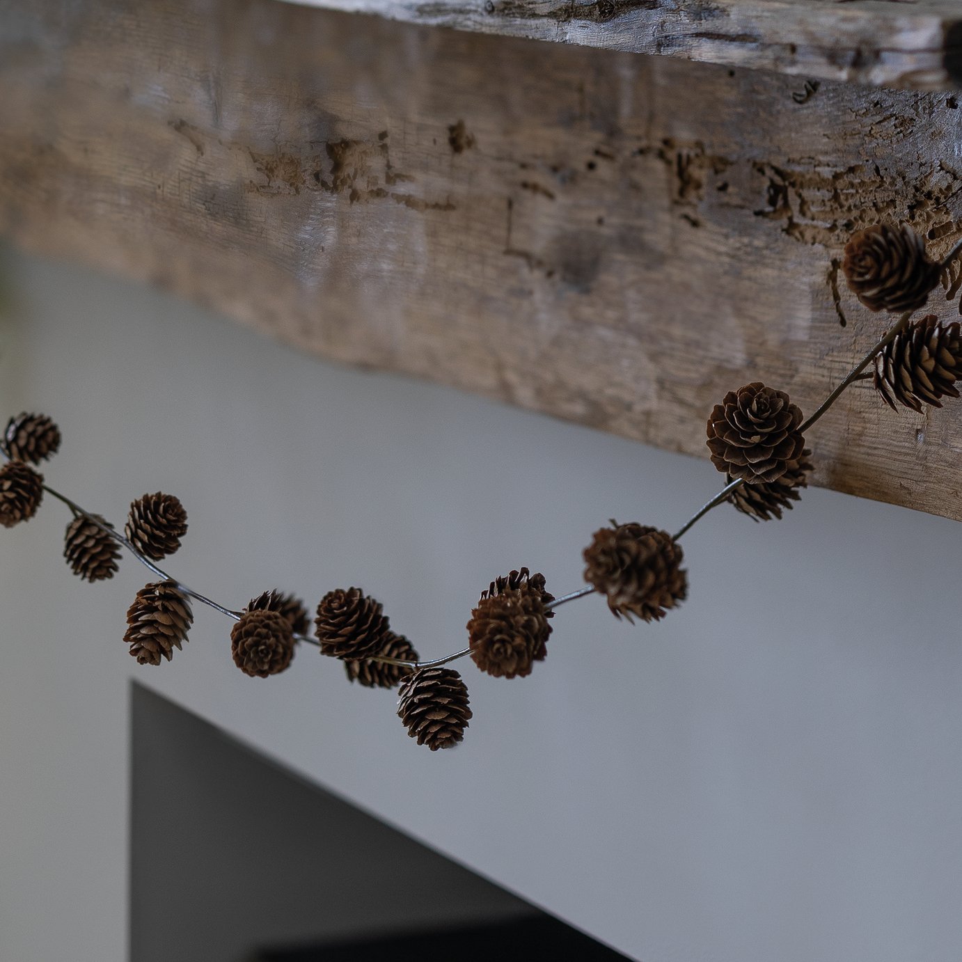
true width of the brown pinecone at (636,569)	29 mm
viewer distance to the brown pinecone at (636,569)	433 mm
